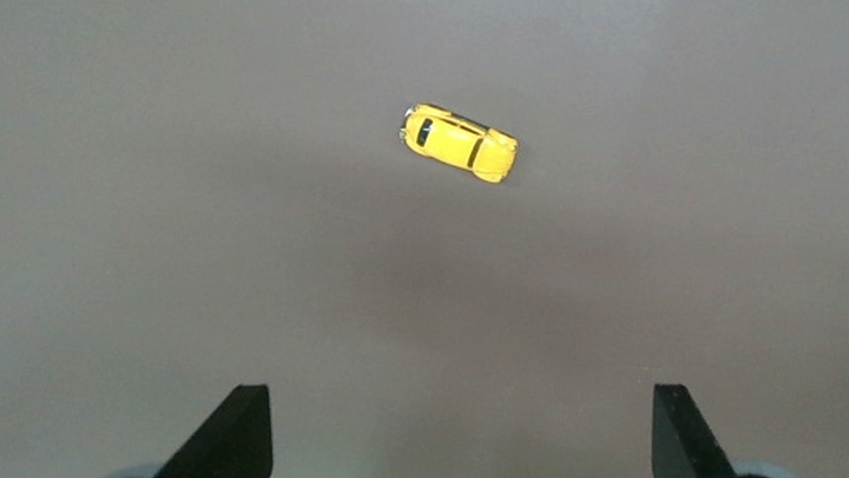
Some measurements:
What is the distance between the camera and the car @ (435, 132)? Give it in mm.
~589mm.
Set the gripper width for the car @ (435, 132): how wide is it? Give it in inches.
~1.7in.
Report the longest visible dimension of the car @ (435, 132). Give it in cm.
~10.7cm.
